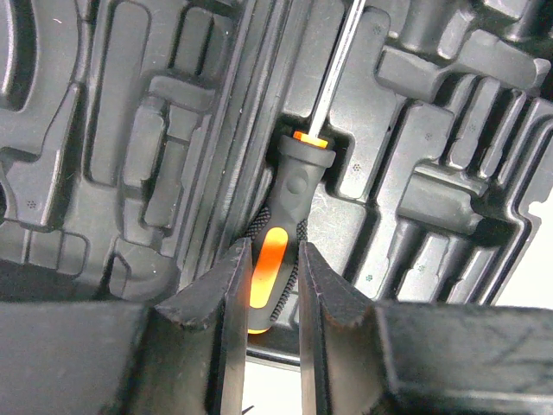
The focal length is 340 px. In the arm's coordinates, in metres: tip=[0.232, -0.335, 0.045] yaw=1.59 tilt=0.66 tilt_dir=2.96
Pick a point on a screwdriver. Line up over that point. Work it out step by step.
Screwdriver: pixel (277, 231)
Spot straight below the gripper: (272, 247)
Gap right in the picture ≈ 0.001 m
Gap up in the picture ≈ 0.009 m
Picture right, in the arm's axes = (cos(yaw), sin(yaw)) = (cos(1.59), sin(1.59)) = (-0.019, 1.000)
Picture up, in the arm's axes = (-sin(yaw), cos(yaw)) = (-1.000, -0.019)
Move = gap right × picture right + gap up × picture up = 0.001 × (-0.019, 1.000) + 0.009 × (-1.000, -0.019) = (-0.009, 0.001) m
Goal = tip + move = (0.232, -0.335) + (-0.009, 0.001) = (0.223, -0.334) m
Length of the move = √((-0.009)² + 0.001²) = 0.009 m
Lined up already (within 0.02 m)? 0.009 < 0.02, so yes
